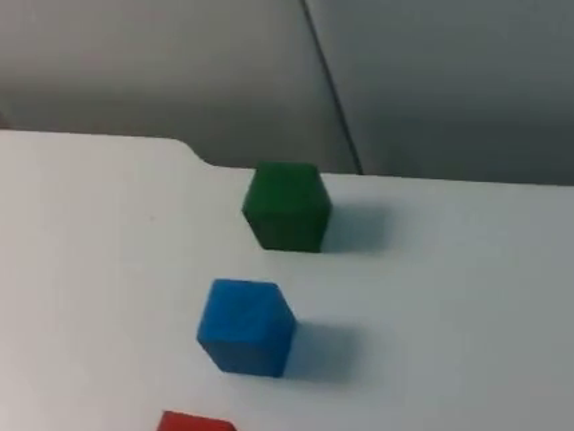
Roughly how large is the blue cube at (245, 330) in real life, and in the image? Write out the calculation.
Real size ~ 6.7 cm
Opposite edges: (241, 372), (251, 282)
Size in pixels = sqrt((251 - 241)**2 + (372 - 282)**2) = 91 px
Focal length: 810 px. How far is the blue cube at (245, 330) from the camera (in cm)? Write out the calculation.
Depth = focal length * real size / size in pixels = 810 * 6.7 / 91 = 59.6 cm
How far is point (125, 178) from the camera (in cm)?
74.6
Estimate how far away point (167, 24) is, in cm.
69.3
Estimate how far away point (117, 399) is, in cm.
61.0
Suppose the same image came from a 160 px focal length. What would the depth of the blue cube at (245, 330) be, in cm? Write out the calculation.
Depth = focal length * real size / size in pixels = 160 * 6.7 / 91 = 11.8 cm
